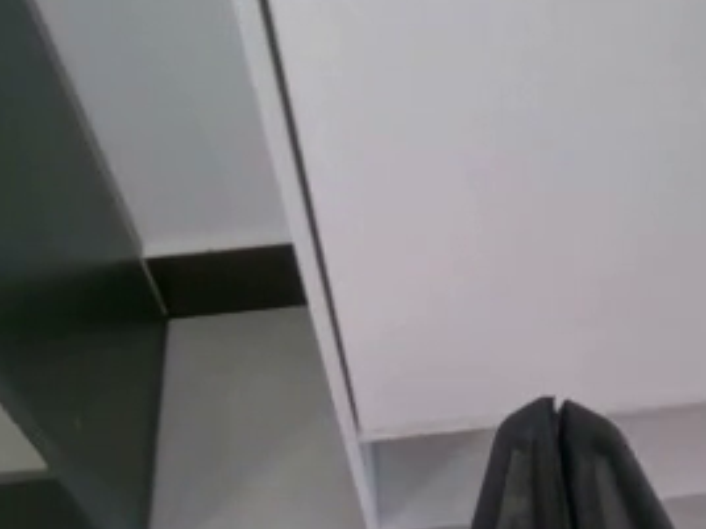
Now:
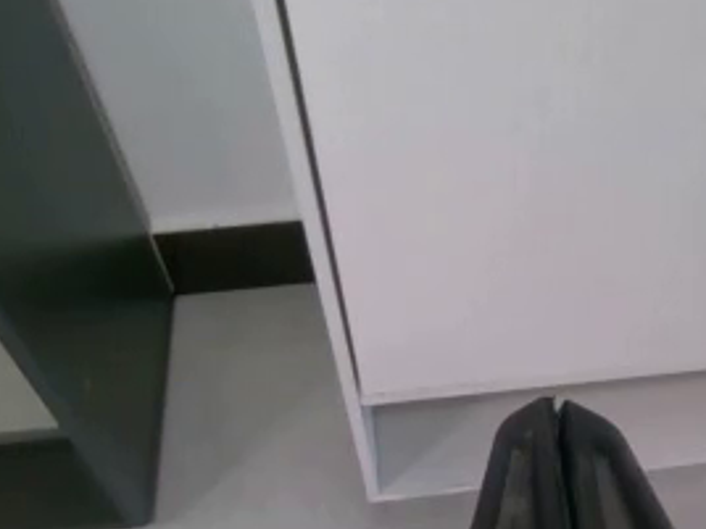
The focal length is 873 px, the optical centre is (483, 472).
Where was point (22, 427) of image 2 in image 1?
[9, 468]
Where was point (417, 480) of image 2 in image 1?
[417, 513]
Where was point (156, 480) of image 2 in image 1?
[149, 514]
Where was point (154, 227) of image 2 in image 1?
[146, 251]
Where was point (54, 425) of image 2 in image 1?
[41, 465]
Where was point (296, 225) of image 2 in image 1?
[289, 250]
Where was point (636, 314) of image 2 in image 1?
[643, 348]
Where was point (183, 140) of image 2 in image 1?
[175, 163]
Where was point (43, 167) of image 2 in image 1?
[30, 196]
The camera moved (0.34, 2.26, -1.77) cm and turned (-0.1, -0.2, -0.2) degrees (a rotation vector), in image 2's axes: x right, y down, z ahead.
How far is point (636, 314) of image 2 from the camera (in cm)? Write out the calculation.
Same point in image 1: (643, 348)
Lens distortion: small
With the camera's turn undone = (643, 348) rotated by (0.1, 0.2, 0.2) degrees = (647, 347)
Disparity in y = 347 − 314 = 33 px
Pixels from centre = 347 − 472 = -125 px
Depth = (focal length × move down − pixels from centre × move ahead) / disparity = (873 × 2.26 − (-125) × (-1.77)) / 33 = (1972.98 − 221.25) / 33 = 1751.73 / 33 = 53.1 cm
